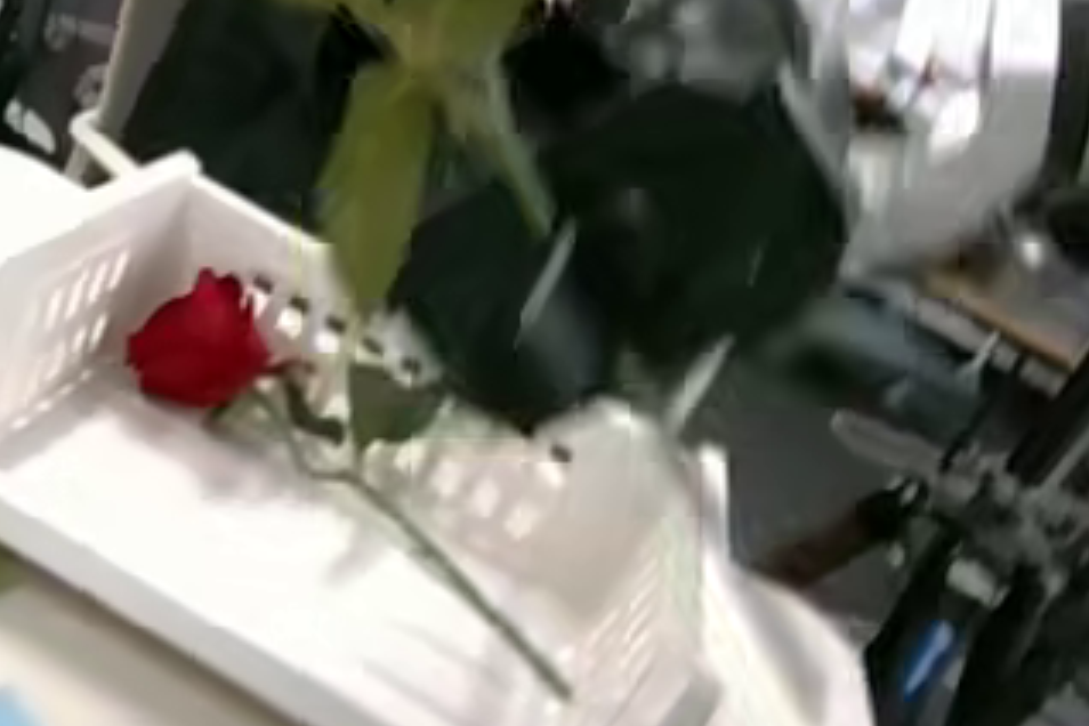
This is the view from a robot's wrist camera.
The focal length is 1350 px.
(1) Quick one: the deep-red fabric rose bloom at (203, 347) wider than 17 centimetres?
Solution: No
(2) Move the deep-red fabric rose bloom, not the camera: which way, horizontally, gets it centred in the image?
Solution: right
